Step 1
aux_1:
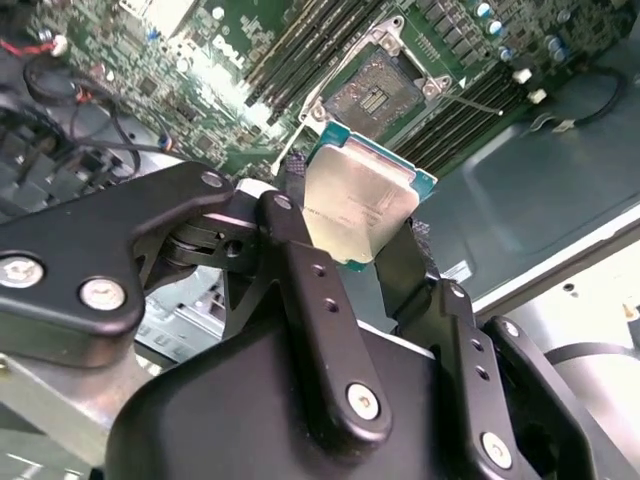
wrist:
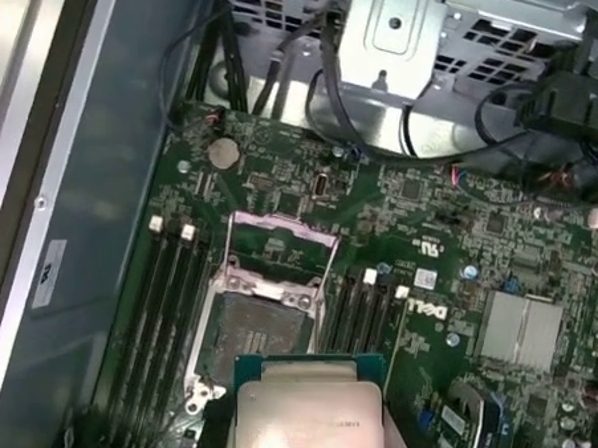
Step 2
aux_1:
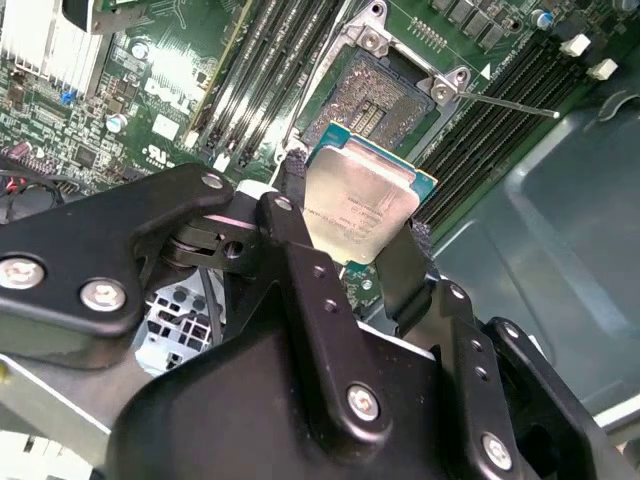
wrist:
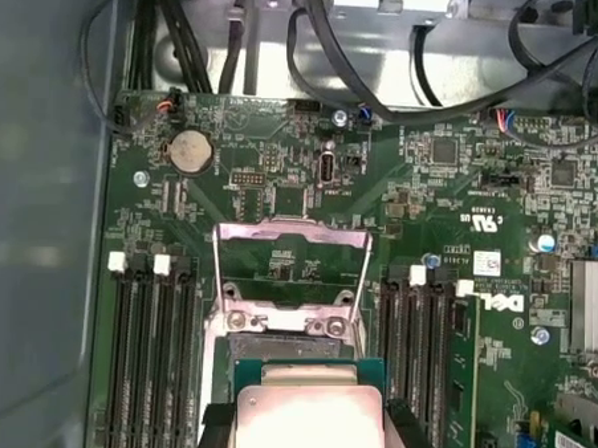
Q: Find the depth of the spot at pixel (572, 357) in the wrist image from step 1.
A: 13.4 inches.
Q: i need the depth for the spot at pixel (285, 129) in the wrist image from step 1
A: 13.5 inches.
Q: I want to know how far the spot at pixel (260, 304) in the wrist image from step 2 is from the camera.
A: 9.6 inches.
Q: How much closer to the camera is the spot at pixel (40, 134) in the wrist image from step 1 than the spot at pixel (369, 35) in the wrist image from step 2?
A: 3.5 inches.
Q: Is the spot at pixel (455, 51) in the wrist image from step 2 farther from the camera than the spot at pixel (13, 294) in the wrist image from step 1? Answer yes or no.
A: Yes.
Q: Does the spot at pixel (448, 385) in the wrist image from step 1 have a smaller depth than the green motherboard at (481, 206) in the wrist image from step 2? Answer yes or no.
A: No.
